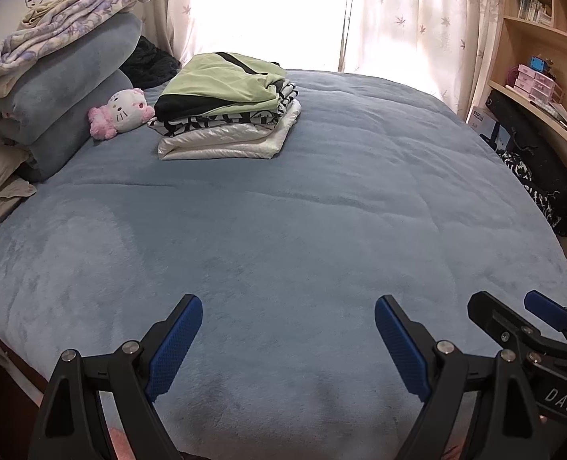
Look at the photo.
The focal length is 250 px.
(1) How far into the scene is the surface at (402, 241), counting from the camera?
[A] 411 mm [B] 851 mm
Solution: [A]
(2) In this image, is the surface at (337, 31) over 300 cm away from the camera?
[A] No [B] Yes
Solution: [A]
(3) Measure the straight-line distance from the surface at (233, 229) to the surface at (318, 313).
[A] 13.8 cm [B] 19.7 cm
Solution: [B]
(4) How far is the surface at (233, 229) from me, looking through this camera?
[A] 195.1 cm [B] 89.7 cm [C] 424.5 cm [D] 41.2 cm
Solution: [D]
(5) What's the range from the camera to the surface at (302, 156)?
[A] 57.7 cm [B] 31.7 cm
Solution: [A]
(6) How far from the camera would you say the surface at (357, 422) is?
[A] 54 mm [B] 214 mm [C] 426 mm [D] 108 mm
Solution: [B]
